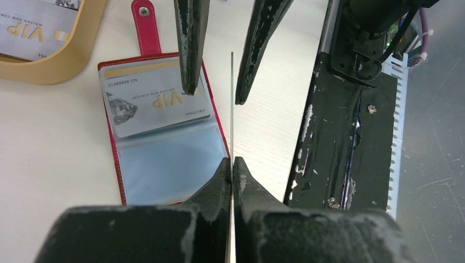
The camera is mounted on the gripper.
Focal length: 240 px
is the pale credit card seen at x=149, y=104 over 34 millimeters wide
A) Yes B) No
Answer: A
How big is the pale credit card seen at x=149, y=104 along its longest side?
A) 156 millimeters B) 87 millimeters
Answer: B
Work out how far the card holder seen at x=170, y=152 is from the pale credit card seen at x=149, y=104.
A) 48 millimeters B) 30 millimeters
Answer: A
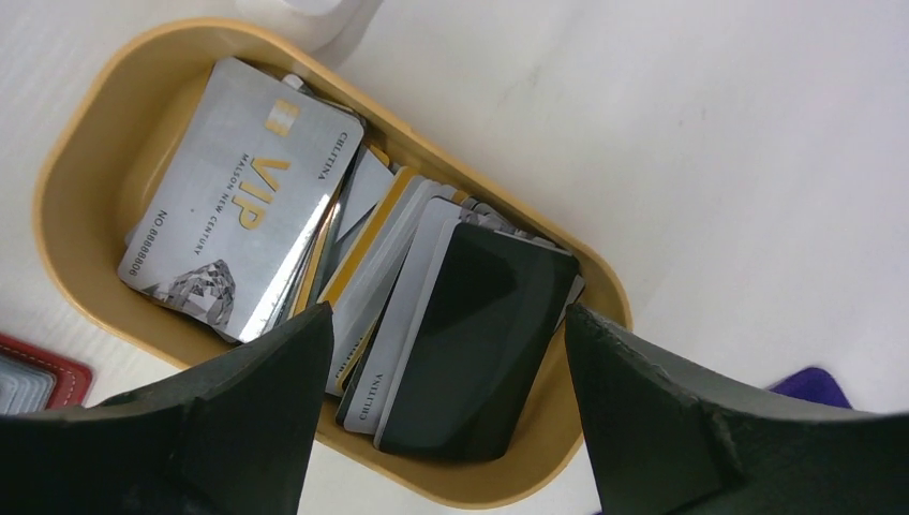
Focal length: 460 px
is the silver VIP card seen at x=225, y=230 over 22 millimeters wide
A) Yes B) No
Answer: A
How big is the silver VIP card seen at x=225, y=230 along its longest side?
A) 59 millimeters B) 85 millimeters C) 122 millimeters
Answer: B
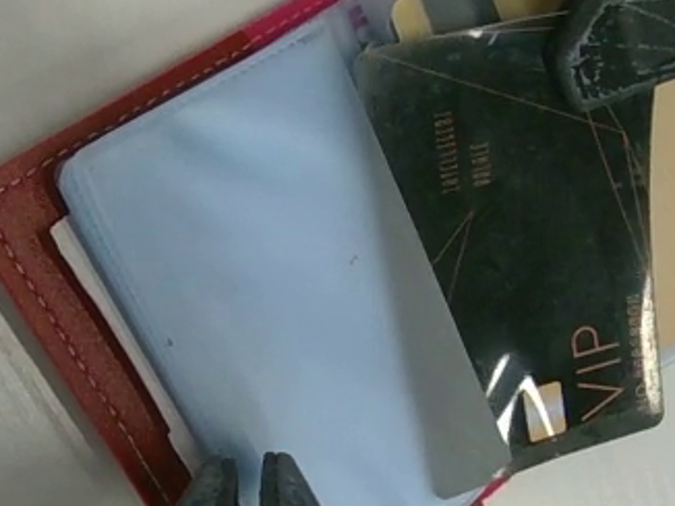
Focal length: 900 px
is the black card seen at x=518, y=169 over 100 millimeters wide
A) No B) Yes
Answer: A
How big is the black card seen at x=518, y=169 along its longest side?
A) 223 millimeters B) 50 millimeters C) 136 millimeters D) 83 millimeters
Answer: D
